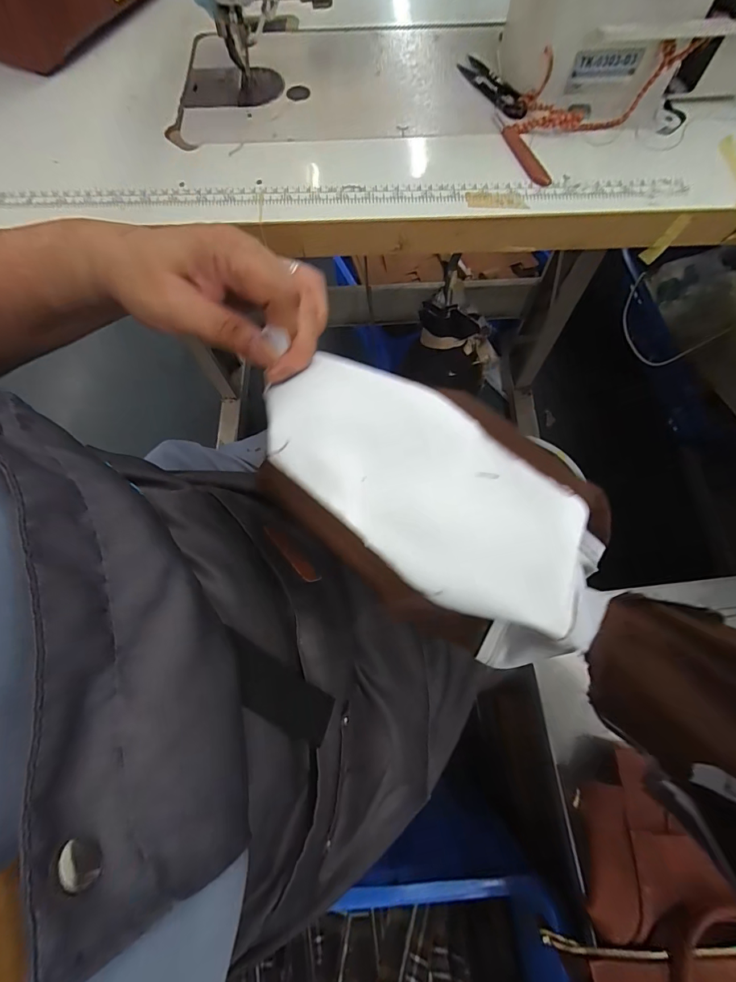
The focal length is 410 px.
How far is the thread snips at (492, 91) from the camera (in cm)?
40.6
